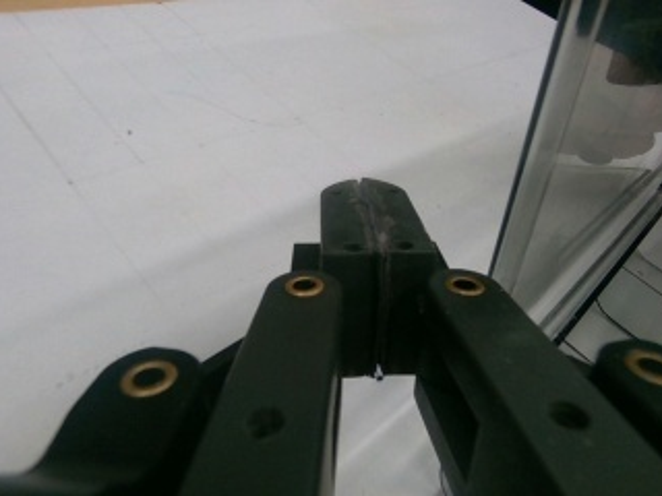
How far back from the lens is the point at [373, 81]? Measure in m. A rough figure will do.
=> approximately 0.31 meters
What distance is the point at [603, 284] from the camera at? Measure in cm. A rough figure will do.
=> approximately 15 centimeters
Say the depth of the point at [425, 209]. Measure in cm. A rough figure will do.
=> approximately 23 centimeters
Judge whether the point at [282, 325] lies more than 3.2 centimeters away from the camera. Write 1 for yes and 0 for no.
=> 1
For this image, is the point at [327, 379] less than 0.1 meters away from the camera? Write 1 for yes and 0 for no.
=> 1
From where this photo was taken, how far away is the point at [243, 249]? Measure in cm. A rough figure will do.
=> approximately 18 centimeters
